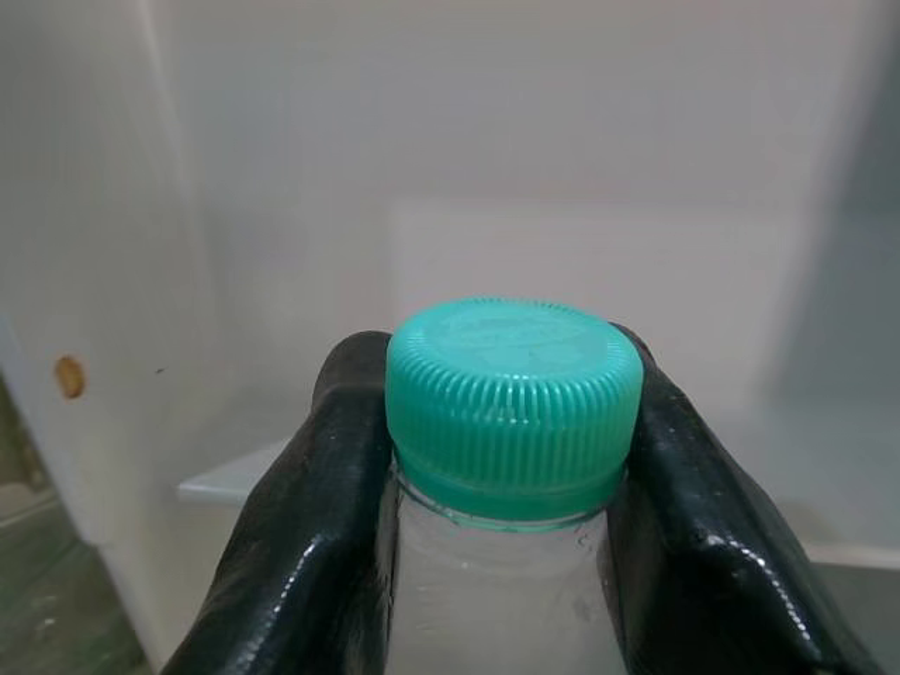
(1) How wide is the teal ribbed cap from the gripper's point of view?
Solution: 2.9 centimetres
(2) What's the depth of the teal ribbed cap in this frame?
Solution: 5.9 centimetres
